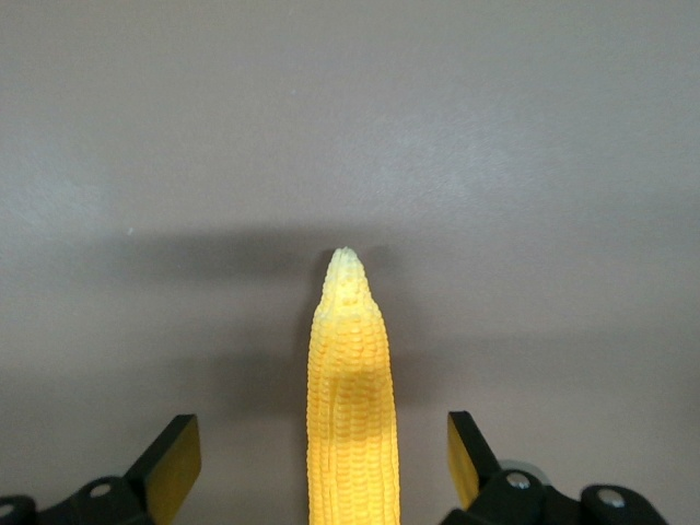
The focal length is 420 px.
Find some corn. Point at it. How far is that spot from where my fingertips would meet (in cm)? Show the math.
Where the fingertips would meet: at (324, 418), depth ≈ 16.4 cm
Corn: at (351, 410), depth ≈ 20.3 cm
Forward = object depth - fingertip depth = 20.3 - 16.4 = 3.9 cm
Right of the fingertips ≈ 1.0 cm
Down from the fingertips ≈ 1.1 cm
Straight-line distance = √(forward² + right² + down²) = √(3.9² + 1.0² + 1.1²) = 4.2 cm
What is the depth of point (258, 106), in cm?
22.9
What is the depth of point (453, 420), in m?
0.14
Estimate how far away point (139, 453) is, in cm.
25.6
